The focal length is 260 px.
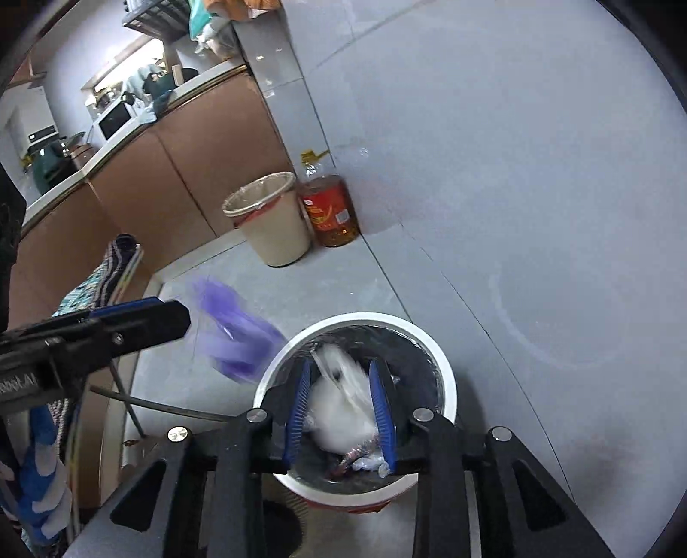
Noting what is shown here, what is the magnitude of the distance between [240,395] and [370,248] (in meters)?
0.60

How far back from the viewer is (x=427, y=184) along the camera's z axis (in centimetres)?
25.6

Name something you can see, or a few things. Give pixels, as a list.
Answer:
- blurred white wad [341, 404]

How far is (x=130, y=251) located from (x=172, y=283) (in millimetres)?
1010

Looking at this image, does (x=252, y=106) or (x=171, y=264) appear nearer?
(x=252, y=106)

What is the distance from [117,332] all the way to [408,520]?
513 mm

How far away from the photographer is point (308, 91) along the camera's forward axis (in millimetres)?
653

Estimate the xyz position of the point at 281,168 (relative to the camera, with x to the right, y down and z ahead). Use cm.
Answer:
(-24.4, -55.0, 99.9)

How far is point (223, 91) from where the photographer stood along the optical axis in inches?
27.56

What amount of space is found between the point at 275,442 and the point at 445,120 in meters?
0.23

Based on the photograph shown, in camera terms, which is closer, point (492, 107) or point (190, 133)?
point (492, 107)

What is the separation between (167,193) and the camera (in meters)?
0.92

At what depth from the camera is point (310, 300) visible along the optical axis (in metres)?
0.81

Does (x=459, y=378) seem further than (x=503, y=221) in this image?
Yes

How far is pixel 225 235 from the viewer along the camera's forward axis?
1.12 metres

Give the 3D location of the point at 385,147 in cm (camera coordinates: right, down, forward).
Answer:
(6.4, -21.2, 32.1)

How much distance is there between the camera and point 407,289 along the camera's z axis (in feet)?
1.88

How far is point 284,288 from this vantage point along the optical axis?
2.871 feet
